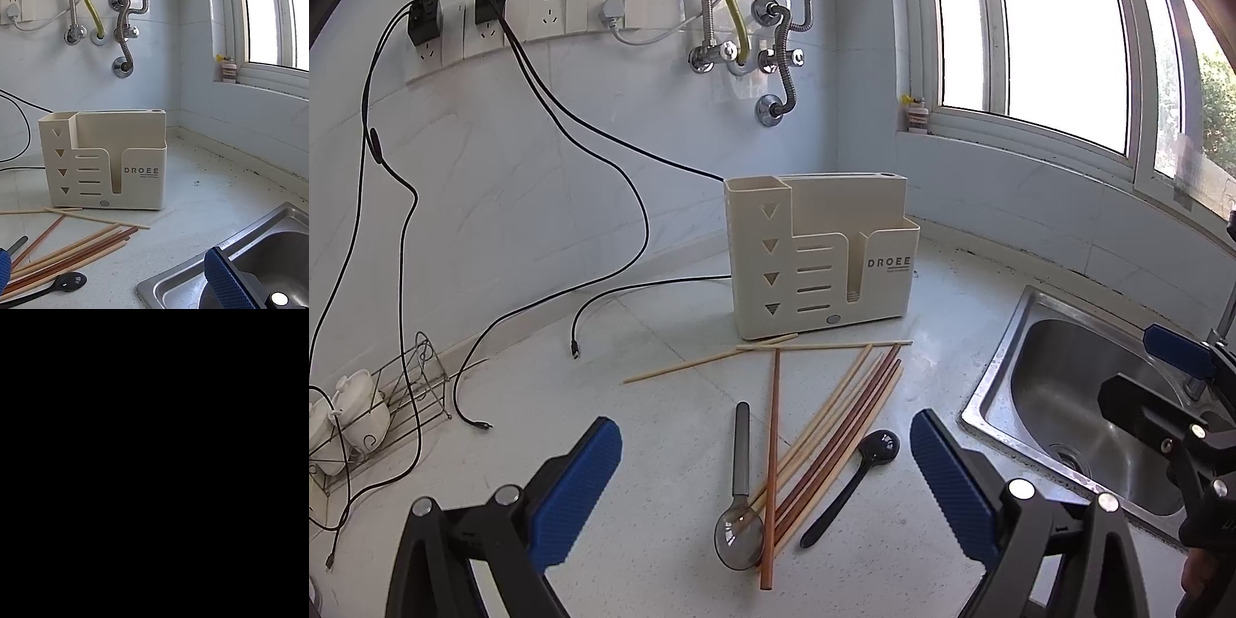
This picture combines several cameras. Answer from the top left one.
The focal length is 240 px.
(1) If I'm looking through this camera, how far away is the grey spoon @ (17, 243)? Tell me briefly.
Solution: I'd say 0.317 m.
(2) If you measured from the camera, how much farther would point (270, 175) be than point (282, 218)? Tell me briefly.
Solution: by 0.142 m
(3) For this image, determine the depth of the holder @ (105, 163). Tell me briefly.
Solution: Approximately 0.397 m.
(4) Please tell me the depth of point (20, 175) as seen from the camera. Tell me briefly.
Solution: 0.559 m or so.
(5) Out of point (86, 180) and point (82, 256), which is closer in? Tell me briefly.
Solution: Point (82, 256) is the nearer one.
